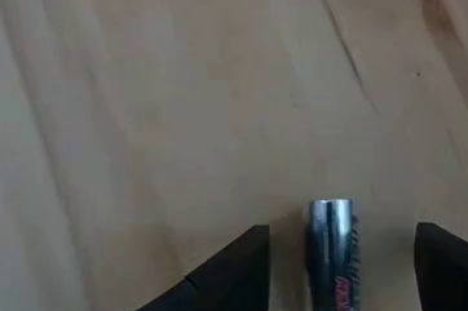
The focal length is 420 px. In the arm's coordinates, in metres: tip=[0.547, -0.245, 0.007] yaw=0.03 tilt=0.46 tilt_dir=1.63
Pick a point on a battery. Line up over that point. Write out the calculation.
Battery: at (331, 238)
Where the gripper would land: (333, 242)
Gap right in the picture ≈ 0.000 m
Gap up in the picture ≈ 0.002 m
Picture right, in the arm's axes = (cos(yaw), sin(yaw)) = (cos(0.03), sin(0.03)) = (1.000, 0.030)
Picture up, in the arm's axes = (-sin(yaw), cos(yaw)) = (-0.030, 1.000)
Move = gap right × picture right + gap up × picture up = 0.000 × (1.000, 0.030) + 0.002 × (-0.030, 1.000) = (0.000, 0.002) m
New position = tip + move = (0.547, -0.245) + (0.000, 0.002) = (0.547, -0.243) m
Distance to move = √(0.000² + 0.002²) = 0.002 m
Lined up already (within 0.02 m)? 0.002 < 0.02, so yes
